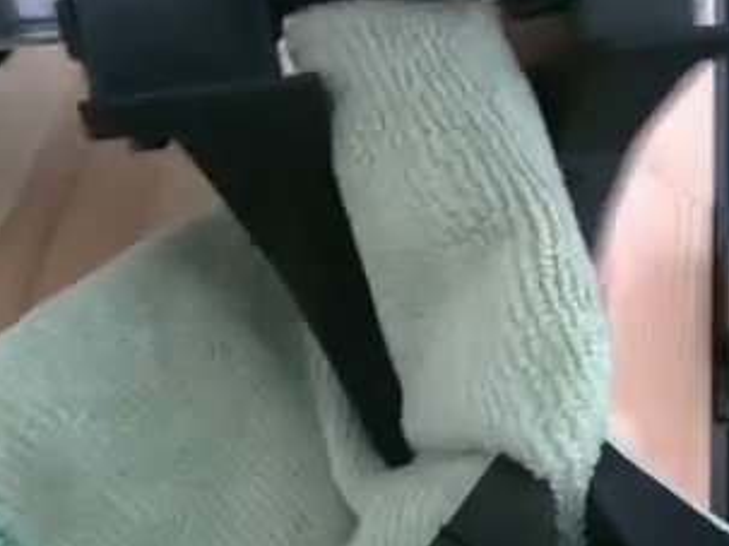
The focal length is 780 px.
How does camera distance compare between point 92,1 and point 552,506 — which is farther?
point 92,1

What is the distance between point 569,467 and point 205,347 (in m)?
0.078

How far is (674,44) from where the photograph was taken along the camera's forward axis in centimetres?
11.4

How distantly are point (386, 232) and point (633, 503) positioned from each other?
54 mm

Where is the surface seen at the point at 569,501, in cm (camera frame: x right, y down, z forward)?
(2.3, 2.6, 8.3)

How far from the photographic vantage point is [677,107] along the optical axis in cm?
26.7

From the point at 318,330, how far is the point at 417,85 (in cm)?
4.1

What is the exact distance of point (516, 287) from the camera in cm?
10.1

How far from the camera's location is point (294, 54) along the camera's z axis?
116mm

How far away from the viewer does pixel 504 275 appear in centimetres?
10.3

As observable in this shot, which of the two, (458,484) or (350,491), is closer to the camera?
(458,484)

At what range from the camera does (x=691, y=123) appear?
0.877 ft

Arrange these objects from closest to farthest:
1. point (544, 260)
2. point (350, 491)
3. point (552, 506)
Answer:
1. point (552, 506)
2. point (544, 260)
3. point (350, 491)

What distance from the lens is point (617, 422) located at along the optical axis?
19.7cm

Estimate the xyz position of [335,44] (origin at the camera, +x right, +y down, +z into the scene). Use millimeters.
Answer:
(-3, -32, 113)

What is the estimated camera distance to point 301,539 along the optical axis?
13.8 cm

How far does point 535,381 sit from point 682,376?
14.3 centimetres

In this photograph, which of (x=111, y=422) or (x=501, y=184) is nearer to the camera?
(x=501, y=184)

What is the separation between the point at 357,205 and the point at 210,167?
0.021 m

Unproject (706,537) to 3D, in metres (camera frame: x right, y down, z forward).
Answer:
(0.032, 0.025, 0.067)

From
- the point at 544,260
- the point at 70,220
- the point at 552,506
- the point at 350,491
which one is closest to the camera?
the point at 552,506

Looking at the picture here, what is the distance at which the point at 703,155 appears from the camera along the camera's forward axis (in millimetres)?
263
